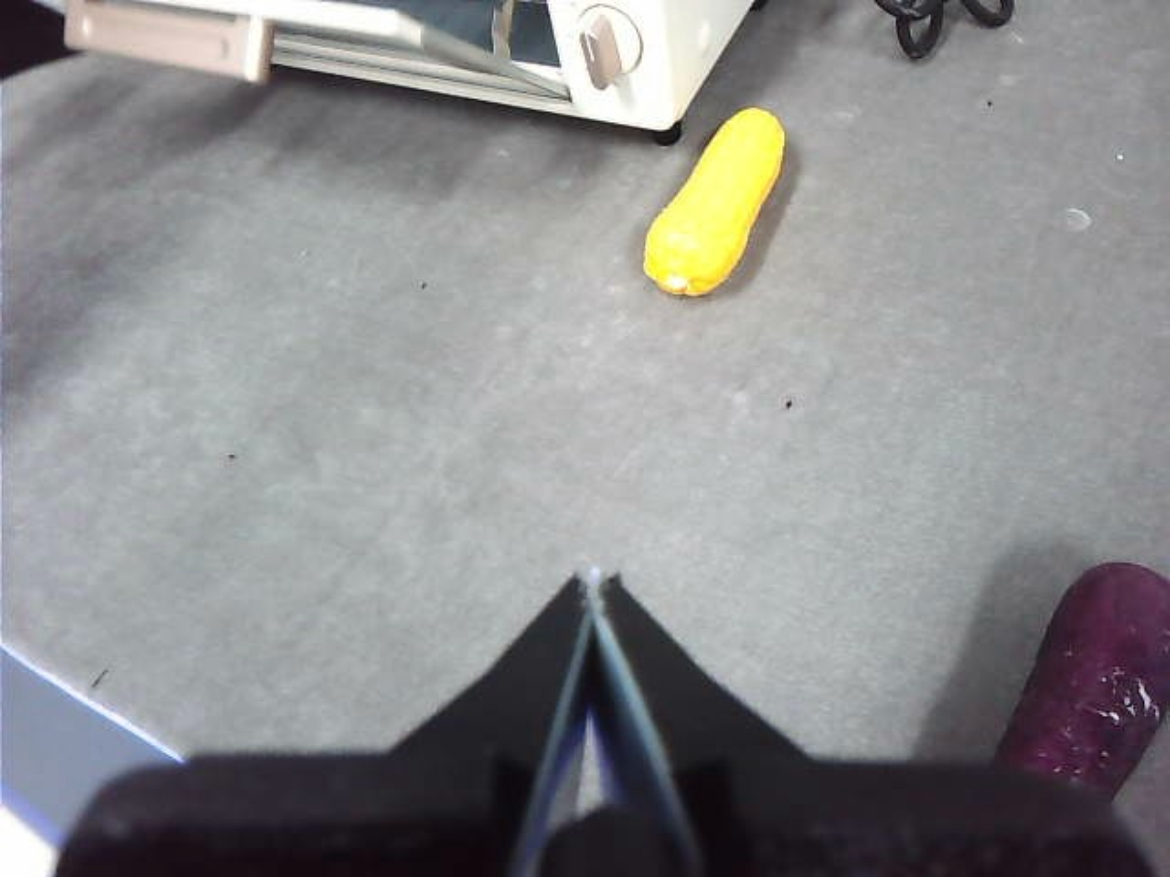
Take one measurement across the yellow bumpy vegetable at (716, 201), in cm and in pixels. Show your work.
Real size ≈ 4.0 cm
Opposite edges: (687, 180), (751, 226)
Apparent size = sqrt((751 - 687)^2 + (226 - 180)^2) = 79 px
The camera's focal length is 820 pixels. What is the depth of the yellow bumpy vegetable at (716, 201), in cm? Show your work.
Distance = focal length * real size / apparent size = 820 * 4.0 / 79 = 41.5 cm
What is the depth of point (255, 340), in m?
0.45
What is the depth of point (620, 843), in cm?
7.3
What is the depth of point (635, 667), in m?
0.10
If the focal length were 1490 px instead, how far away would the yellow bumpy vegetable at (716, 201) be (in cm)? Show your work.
Distance = focal length * real size / apparent size = 1490 * 4.0 / 79 = 75.4 cm
